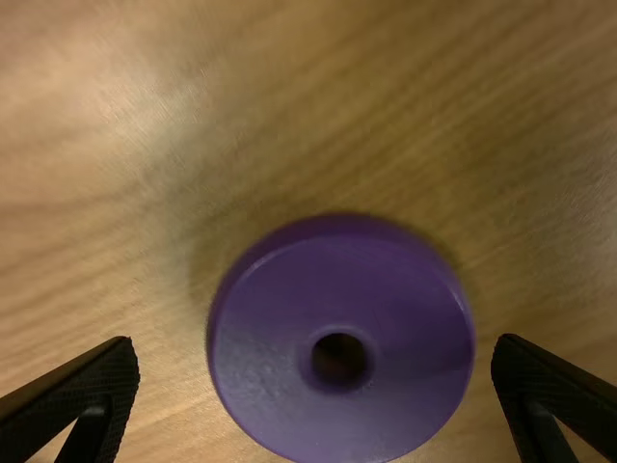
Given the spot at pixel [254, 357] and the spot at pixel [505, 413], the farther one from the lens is the spot at pixel [254, 357].
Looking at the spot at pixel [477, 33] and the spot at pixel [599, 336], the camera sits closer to the spot at pixel [477, 33].
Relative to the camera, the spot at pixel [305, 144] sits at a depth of 10.9 cm.
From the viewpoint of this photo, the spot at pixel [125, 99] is 10.7 cm away.
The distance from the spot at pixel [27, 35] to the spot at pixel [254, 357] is 10.9 cm.
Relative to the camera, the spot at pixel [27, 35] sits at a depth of 10.3 cm.
